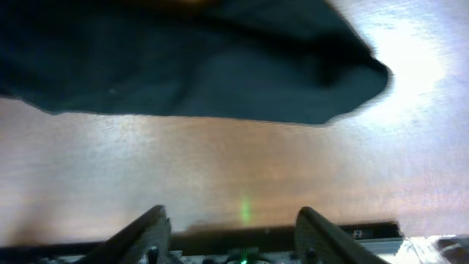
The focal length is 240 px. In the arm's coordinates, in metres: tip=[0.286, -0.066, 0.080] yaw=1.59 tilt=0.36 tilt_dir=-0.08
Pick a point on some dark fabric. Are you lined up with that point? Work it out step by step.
Dark fabric: pixel (266, 59)
Going straight down, the gripper lands at: (237, 97)
Error right in the picture: about 0.015 m
Error up in the picture: about 0.026 m
Picture right, in the arm's axes = (cos(yaw), sin(yaw)) = (cos(1.59), sin(1.59)) = (-0.019, 1.000)
Picture up, in the arm's axes = (-sin(yaw), cos(yaw)) = (-1.000, -0.019)
Move = error right * picture right + error up * picture up = 0.015 * (-0.019, 1.000) + 0.026 * (-1.000, -0.019) = (-0.026, 0.015) m
Goal = tip + move = (0.286, -0.066) + (-0.026, 0.015) = (0.260, -0.051) m
Distance to move = sqrt((-0.026)^2 + 0.015^2) = 0.030 m
Lined up (within 0.02 m)? 0.030 >= 0.02, so no
